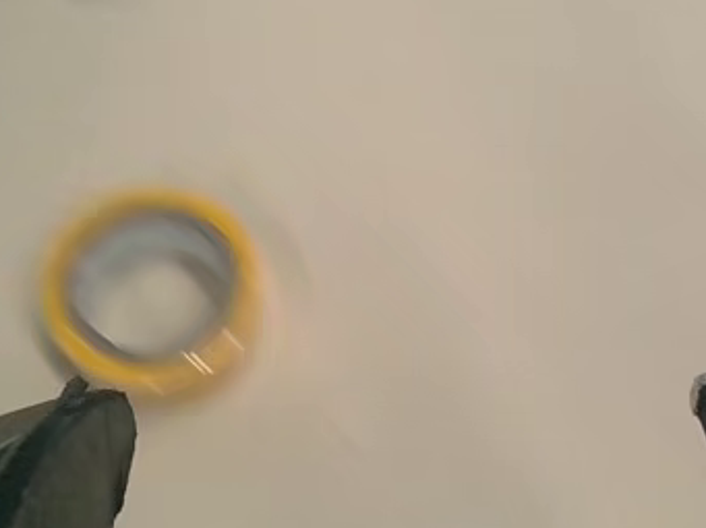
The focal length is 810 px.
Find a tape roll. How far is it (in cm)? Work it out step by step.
Pixel: (189, 228)
Opposite edges: (42, 294), (259, 294)
Size in pixels = 259 − 42 = 217 px
True size ≈ 4.7 cm
Distance = focal length × true size / size in pixels = 810 × 4.7 / 217 = 17.5 cm
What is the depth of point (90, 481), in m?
0.084
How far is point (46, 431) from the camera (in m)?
0.076
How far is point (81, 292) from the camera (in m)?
0.185
